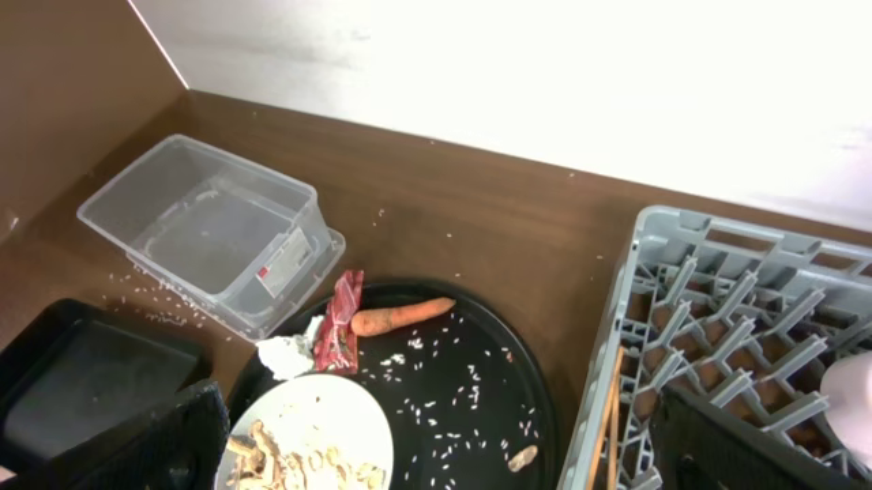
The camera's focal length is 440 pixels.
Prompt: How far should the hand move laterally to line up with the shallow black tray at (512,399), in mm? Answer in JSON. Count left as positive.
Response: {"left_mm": -85}

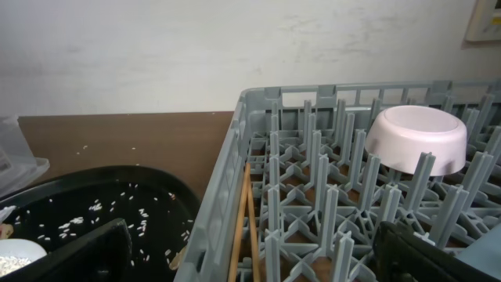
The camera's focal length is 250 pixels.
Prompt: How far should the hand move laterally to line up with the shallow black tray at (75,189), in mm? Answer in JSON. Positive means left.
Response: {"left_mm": 278}

